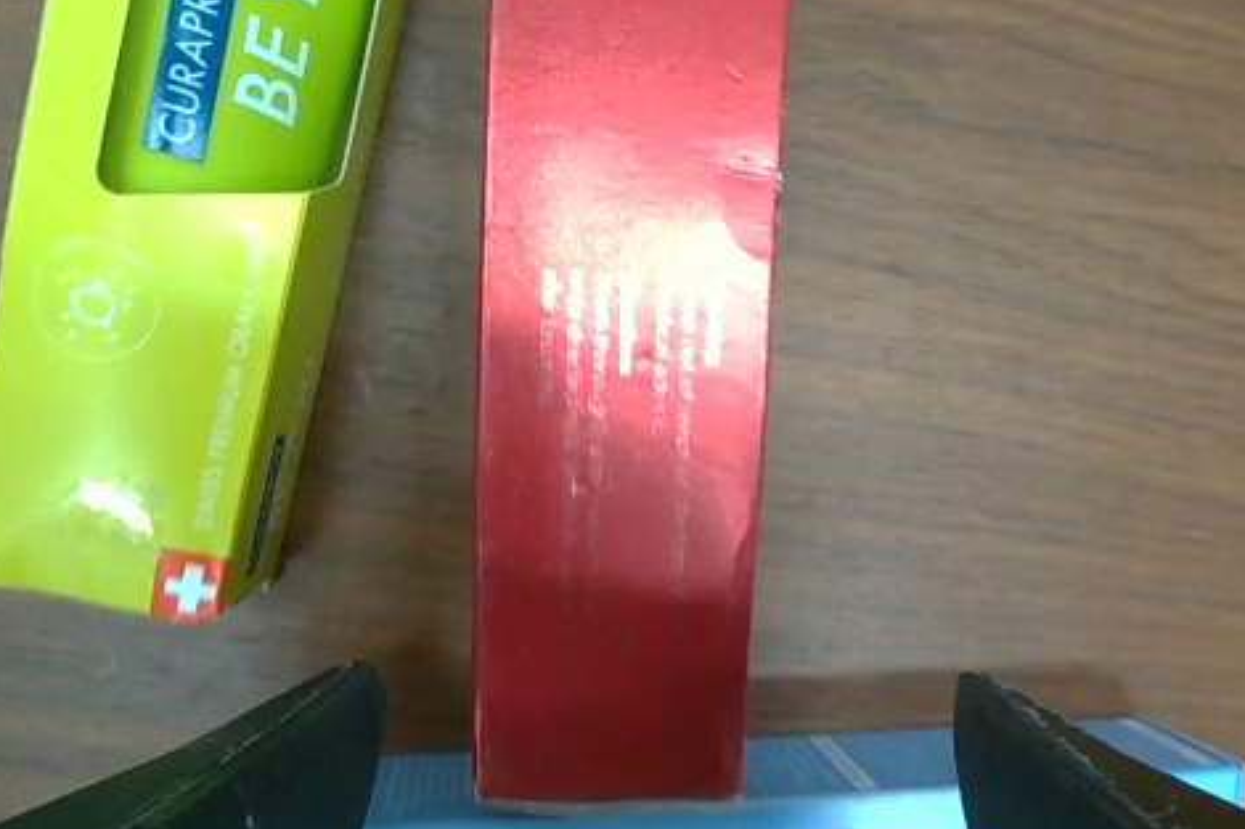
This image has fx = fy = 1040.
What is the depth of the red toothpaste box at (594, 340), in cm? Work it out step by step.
Physical size ≈ 3.9 cm
Edge pixels: (481, 335), (767, 348)
Apparent size = √((767 − 481)² + (348 − 335)²) = 286 px
Depth = focal length × physical size / apparent size = 1040 × 3.9 / 286 = 14.2 cm
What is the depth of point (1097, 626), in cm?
21.7
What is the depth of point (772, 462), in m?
0.20
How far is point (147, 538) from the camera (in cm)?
14.2
